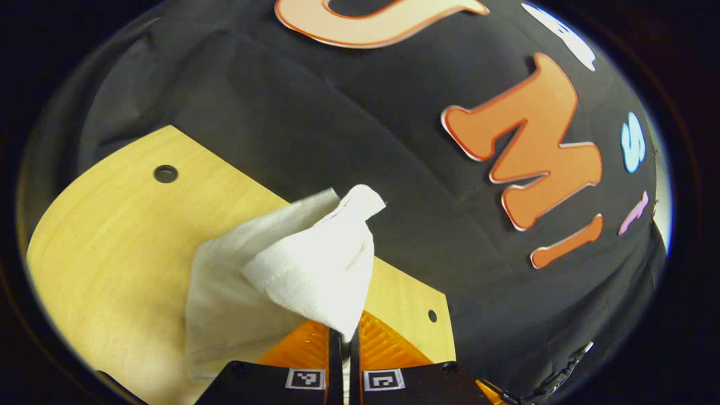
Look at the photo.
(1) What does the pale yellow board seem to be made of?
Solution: Wood, or a wood-look material.
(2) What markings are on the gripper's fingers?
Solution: Each finger has a small square black-and-white tag on it.
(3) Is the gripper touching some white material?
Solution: Yes, it is.
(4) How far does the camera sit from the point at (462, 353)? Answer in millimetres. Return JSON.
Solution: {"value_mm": 727}
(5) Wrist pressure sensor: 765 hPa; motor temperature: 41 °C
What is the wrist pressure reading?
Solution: 765 hPa.
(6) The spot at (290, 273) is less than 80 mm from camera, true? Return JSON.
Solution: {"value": false}
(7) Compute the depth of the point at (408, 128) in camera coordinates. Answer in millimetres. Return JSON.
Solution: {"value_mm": 358}
